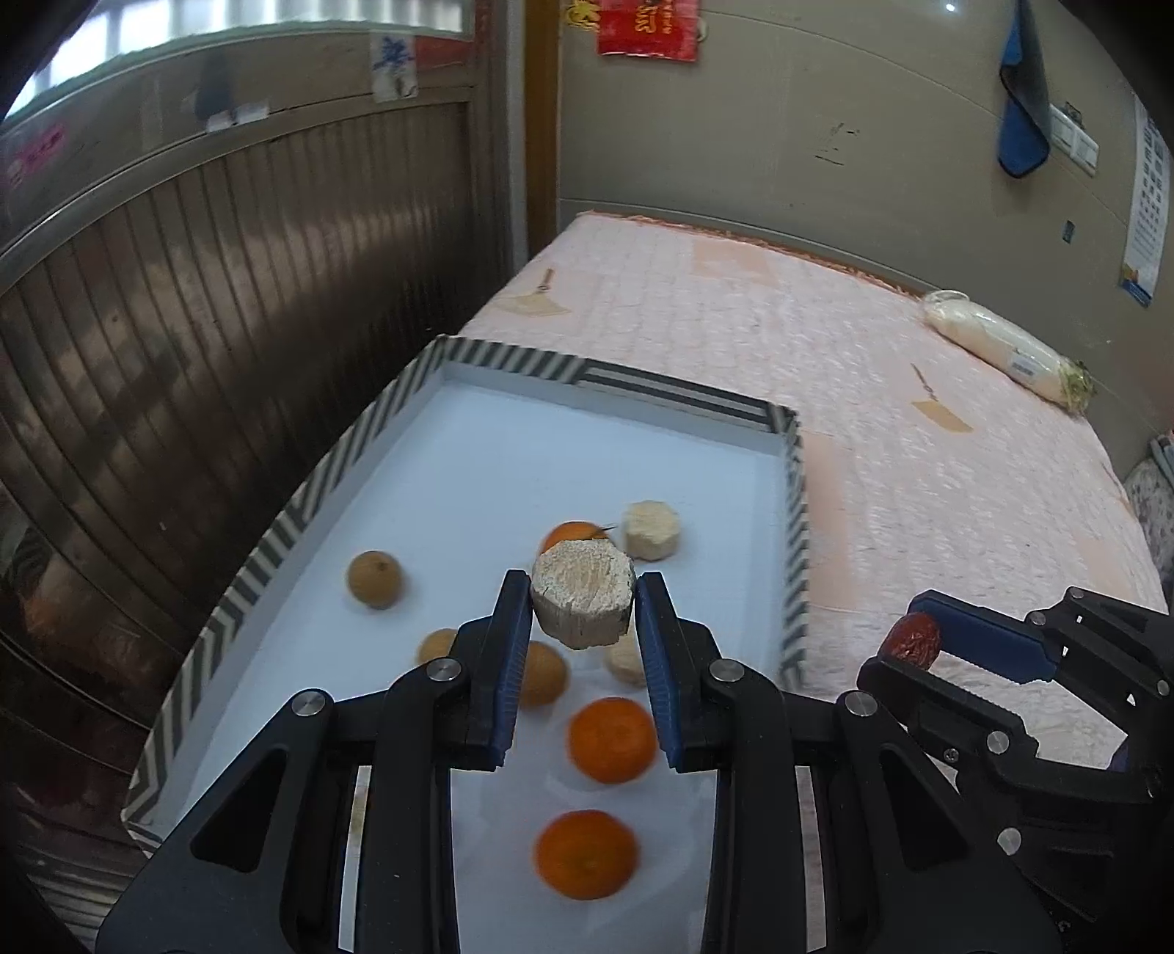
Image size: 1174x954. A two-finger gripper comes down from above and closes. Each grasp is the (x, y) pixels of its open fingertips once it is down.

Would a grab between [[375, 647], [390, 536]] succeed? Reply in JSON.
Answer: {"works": true}

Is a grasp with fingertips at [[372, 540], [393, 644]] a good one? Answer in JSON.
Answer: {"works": true}

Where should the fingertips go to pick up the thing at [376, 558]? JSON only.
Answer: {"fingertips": [[339, 617], [423, 561]]}

